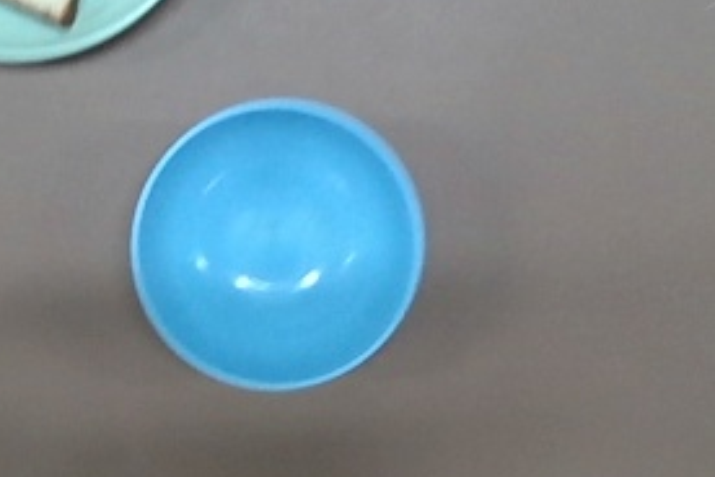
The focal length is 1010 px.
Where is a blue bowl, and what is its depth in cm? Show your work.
Location: (281, 239)
Edges: (145, 311), (409, 179)
Apparent span = √((409 − 145)² + (311 − 179)²) = 295 px
True span ≈ 13.7 cm
Depth = focal length × true span / apparent span = 1010 × 13.7 / 295 = 46.9 cm
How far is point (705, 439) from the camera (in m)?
0.54
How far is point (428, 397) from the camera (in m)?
0.54
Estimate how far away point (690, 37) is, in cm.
49.9
